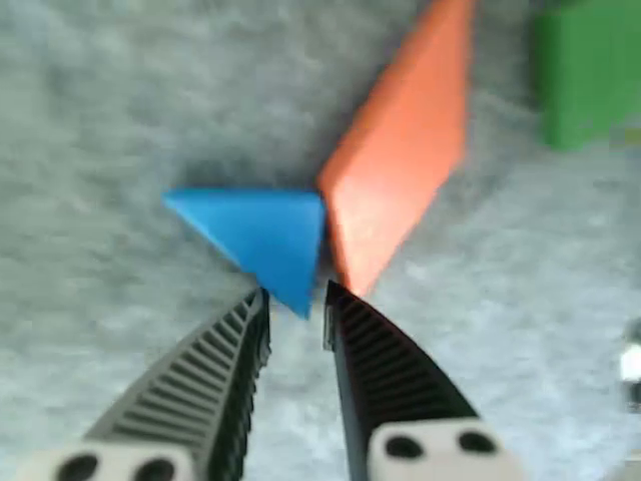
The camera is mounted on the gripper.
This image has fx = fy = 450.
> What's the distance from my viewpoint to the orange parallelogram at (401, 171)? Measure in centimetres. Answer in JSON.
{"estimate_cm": 11.6}
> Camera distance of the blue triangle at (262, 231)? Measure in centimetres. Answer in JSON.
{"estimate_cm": 10.8}
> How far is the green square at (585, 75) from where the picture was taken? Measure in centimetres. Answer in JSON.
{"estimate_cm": 11.8}
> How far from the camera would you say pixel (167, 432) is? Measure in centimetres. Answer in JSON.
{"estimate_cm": 7.9}
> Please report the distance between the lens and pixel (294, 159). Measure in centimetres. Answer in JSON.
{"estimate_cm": 11.5}
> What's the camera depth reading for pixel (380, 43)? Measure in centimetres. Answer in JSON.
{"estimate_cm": 10.9}
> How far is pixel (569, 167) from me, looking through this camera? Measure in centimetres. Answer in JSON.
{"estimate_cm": 14.6}
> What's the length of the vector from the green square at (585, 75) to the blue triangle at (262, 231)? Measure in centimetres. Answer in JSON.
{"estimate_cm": 9.2}
